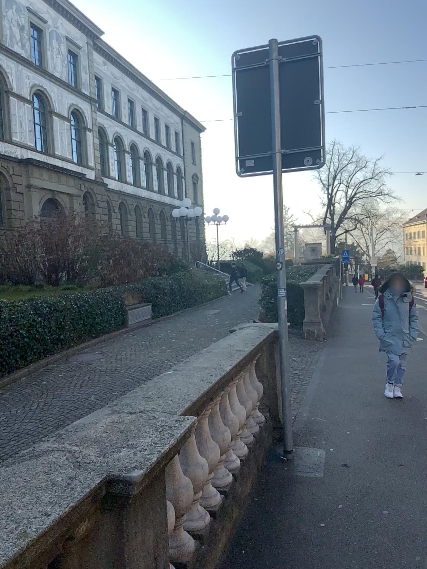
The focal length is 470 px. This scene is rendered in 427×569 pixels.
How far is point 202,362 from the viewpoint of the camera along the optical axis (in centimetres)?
268

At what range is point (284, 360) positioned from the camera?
398 cm

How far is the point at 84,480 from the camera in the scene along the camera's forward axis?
3.91 feet

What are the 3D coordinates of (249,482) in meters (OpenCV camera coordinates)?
(0.26, 1.48, 3.42)

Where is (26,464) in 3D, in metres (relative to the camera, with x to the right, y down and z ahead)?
(-0.50, 0.50, 1.27)

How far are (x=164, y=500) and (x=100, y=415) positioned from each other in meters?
0.41

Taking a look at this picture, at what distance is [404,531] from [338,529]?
40cm

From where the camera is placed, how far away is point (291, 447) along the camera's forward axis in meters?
4.09

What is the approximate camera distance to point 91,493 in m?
1.17

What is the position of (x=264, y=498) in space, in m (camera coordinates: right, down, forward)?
(0.36, 1.52, 3.26)

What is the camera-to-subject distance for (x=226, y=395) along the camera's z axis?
3064 mm

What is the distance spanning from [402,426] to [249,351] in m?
2.42

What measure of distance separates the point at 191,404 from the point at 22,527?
100cm

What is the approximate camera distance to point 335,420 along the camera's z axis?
484cm

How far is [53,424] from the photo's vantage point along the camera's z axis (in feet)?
5.32

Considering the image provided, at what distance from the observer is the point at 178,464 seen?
7.32 ft
